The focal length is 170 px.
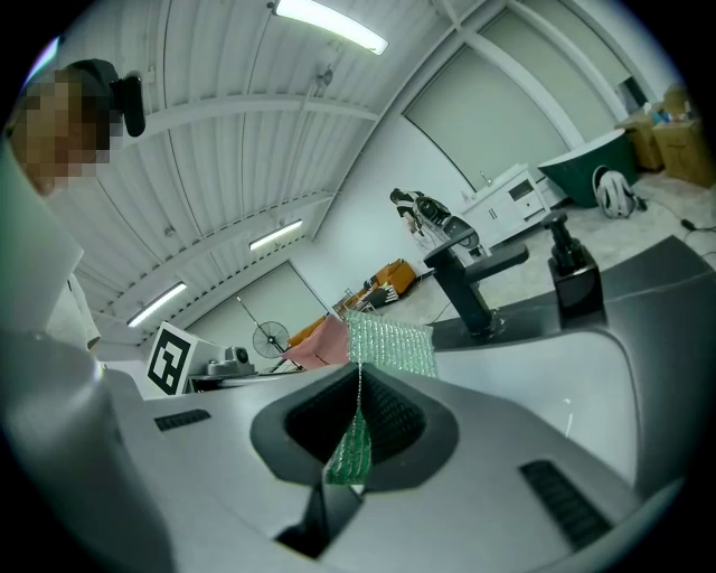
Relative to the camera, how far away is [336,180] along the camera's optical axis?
10.176ft

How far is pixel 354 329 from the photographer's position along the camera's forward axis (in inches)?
5.51

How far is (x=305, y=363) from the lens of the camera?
4.472 feet

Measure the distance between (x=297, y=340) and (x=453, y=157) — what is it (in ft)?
10.155

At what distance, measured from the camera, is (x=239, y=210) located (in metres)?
2.099

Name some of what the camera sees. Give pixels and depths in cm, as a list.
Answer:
- scrubber (391, 343): 13.4 cm

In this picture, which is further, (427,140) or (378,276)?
(378,276)

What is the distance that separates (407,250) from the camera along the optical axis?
3.214m

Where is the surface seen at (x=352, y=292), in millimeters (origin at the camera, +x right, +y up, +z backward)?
(-190, -249, -4880)

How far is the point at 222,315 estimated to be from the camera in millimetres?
3288

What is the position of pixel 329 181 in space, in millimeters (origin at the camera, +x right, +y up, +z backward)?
(-618, 2107, -3138)

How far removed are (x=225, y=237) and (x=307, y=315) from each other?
2721mm

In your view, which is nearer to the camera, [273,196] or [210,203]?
[210,203]

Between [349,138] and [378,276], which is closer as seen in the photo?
[349,138]

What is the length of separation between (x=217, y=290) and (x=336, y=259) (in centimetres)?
313.7

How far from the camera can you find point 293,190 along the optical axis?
2626mm

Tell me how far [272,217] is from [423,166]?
2.600 metres

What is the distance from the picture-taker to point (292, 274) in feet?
14.400
